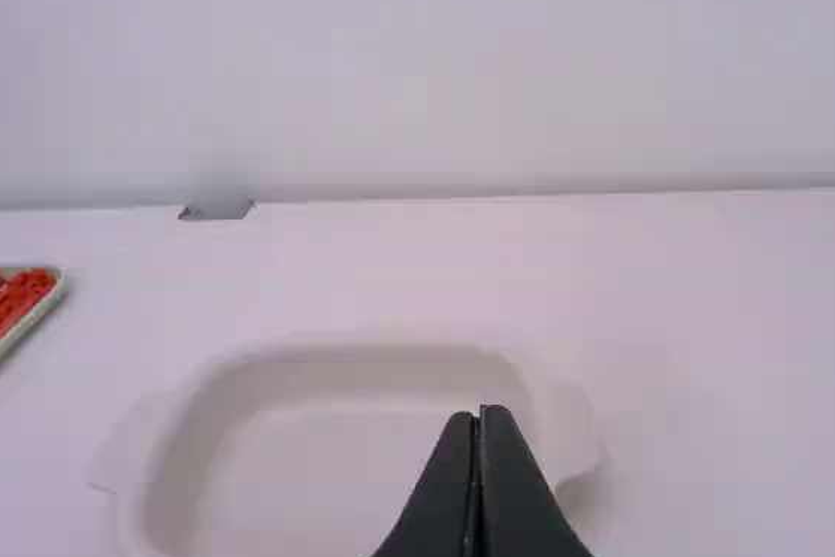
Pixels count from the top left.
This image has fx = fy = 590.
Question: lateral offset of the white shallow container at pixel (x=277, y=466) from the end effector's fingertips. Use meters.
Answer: 0.110 meters left to line up with the white shallow container at pixel (x=277, y=466).

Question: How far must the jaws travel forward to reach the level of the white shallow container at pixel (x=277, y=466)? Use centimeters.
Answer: 15.7 centimeters.

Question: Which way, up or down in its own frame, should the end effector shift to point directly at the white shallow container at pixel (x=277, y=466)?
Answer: To aim directly at the white shallow container at pixel (x=277, y=466), the end effector must shift, in its own frame, down.

